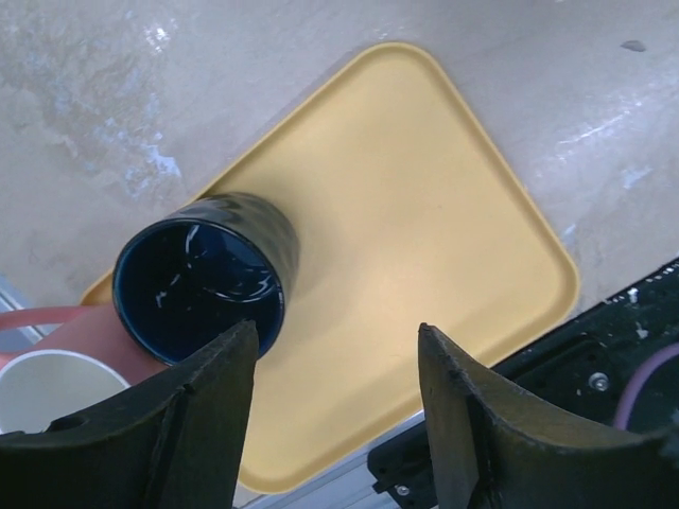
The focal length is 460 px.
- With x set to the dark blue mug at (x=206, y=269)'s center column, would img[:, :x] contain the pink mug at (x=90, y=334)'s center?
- Yes
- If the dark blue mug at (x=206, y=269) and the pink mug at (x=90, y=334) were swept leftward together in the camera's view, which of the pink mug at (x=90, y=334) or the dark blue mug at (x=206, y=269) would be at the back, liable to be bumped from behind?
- The dark blue mug
